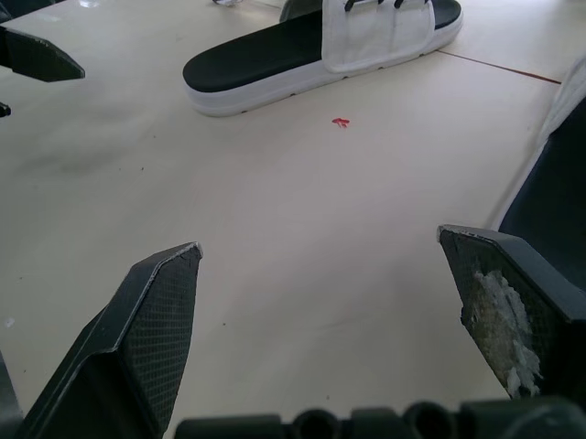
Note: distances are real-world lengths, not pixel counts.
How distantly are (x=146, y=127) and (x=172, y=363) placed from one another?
0.748 ft

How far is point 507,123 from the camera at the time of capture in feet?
0.66

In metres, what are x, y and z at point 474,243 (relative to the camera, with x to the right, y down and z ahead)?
(0.041, 0.005, 0.082)

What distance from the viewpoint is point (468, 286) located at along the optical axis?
0.09 metres

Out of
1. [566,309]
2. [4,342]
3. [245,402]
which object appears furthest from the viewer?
[4,342]

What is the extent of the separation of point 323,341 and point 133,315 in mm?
90

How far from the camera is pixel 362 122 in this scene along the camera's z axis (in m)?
0.22

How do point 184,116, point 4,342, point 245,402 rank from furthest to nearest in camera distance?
point 184,116 > point 4,342 > point 245,402

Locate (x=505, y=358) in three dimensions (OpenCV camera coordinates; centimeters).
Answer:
(4.2, 2.7, 7.1)

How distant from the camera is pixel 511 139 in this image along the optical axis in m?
0.19

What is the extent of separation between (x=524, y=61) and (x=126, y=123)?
0.29 metres

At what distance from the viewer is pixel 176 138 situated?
249mm

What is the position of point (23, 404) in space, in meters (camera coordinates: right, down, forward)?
(-0.114, 0.077, 0.148)

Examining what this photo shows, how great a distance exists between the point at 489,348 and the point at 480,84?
20.8cm

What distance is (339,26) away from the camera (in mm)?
244

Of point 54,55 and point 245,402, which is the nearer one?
point 245,402

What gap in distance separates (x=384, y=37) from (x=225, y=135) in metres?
0.13

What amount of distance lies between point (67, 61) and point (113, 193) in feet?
0.29

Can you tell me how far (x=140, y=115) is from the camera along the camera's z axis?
273 millimetres

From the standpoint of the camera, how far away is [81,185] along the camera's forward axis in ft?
0.78

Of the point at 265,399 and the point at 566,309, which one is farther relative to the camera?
the point at 265,399

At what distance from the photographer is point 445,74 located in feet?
0.80

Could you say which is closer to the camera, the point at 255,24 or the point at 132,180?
the point at 132,180
